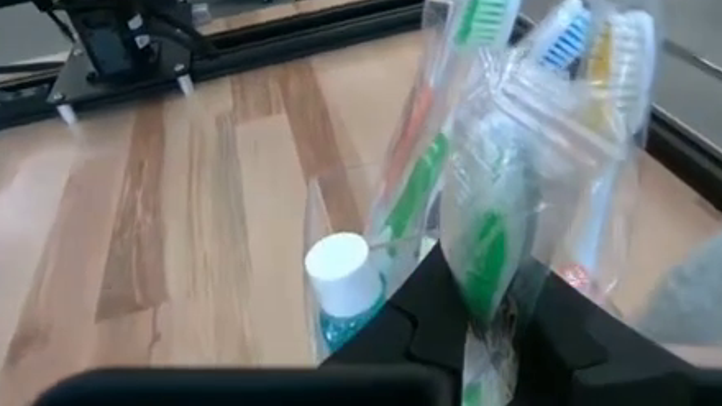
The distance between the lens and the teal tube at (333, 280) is 181 mm.
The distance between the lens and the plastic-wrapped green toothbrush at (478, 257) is 80 mm.
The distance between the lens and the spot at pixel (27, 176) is 458 mm.
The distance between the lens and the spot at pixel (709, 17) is 2306 mm.
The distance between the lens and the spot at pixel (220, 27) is 657 mm.
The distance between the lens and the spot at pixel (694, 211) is 297 mm.
